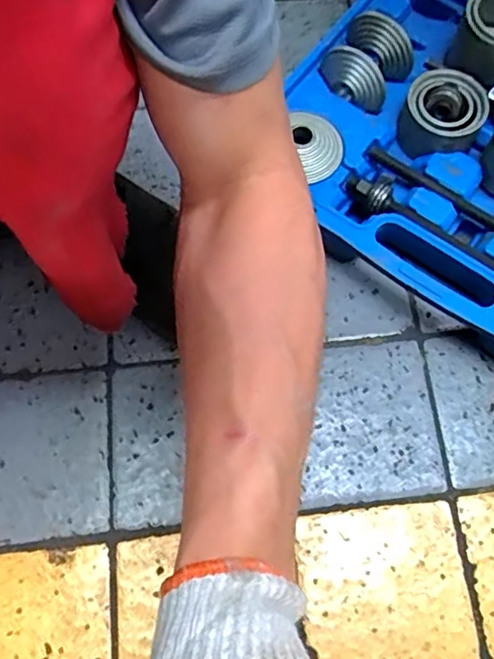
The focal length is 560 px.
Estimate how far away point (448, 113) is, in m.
0.575
